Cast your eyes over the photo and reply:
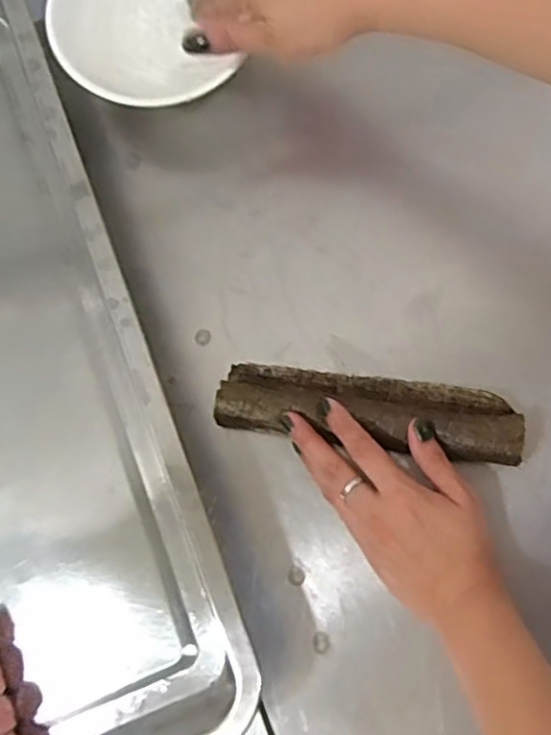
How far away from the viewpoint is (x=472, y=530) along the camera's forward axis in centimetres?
38.5

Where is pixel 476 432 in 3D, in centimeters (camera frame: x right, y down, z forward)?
(13.4, 4.4, 40.8)

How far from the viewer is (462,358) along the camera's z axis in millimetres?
449

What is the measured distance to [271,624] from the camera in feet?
1.421

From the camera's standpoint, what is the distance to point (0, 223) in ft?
2.171

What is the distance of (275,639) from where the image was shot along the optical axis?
431 mm

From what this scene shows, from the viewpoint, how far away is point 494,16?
327 millimetres

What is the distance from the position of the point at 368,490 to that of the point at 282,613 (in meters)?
0.104

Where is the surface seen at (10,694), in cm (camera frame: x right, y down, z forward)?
(-16.0, 20.9, 45.6)

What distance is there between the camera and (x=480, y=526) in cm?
38.7

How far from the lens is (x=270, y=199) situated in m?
0.508

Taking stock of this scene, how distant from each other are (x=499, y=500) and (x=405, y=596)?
0.296 ft

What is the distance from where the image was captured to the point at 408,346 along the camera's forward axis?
1.503 feet

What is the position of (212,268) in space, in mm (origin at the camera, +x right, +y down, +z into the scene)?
(-38, -71, 497)

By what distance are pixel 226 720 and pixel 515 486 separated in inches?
8.93
